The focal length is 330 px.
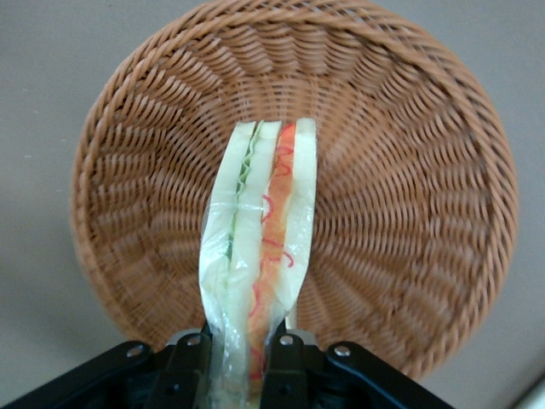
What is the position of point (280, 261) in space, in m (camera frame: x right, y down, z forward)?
(0.002, 0.022, 0.143)

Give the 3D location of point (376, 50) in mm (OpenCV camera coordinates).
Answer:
(58, -90, 186)

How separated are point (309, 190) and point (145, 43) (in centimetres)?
13.1

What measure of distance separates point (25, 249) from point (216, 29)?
0.872ft

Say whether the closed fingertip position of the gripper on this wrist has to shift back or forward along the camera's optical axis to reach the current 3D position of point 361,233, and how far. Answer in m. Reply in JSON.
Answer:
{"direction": "forward", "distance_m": 0.092}

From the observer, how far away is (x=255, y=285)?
0.449 ft

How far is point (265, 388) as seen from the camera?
0.283 feet

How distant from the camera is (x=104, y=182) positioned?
229 millimetres

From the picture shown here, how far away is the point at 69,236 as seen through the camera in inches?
11.57

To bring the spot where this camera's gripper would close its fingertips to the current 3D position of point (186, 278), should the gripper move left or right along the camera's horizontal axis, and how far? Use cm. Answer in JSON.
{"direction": "left", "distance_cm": 6.3}

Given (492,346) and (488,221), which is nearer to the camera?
(488,221)

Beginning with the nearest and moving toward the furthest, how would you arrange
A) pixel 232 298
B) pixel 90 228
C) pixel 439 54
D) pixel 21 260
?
1. pixel 232 298
2. pixel 439 54
3. pixel 90 228
4. pixel 21 260

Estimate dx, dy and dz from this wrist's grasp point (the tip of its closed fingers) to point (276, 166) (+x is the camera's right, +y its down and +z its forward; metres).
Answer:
(0.013, -0.074, 0.002)

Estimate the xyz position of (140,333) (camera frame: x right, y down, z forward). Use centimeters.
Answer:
(-10.3, 9.6, 25.3)

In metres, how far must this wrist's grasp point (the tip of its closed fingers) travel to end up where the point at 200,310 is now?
0.139

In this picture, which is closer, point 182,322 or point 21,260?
point 182,322

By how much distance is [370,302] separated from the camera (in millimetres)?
271

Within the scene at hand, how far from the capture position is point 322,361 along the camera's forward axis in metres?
0.112

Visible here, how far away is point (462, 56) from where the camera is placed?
230 millimetres

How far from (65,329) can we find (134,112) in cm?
23.9

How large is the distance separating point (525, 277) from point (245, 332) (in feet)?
0.860

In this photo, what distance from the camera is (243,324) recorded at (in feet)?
0.427

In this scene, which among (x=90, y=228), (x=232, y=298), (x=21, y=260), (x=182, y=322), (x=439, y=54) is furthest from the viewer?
(x=21, y=260)

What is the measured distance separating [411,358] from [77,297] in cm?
29.7

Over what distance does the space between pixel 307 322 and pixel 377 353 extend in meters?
0.060

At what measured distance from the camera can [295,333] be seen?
12.6cm
